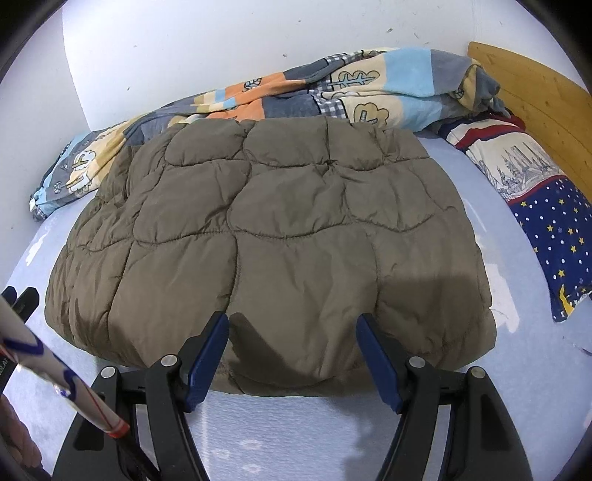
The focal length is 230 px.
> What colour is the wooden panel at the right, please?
Yellowish brown
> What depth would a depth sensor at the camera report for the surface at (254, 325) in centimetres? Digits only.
12.4
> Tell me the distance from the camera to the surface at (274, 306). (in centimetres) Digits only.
12.9
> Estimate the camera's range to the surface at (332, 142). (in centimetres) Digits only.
22.2
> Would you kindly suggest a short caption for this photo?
Robot gripper facing bedding on a bed
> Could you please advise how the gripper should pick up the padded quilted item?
Pinch a fold of the fabric gently and lift slowly so the stitching isn't strained.
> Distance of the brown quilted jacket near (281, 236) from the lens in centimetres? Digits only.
15.3
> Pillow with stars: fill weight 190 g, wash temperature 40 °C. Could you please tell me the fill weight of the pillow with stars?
190 g
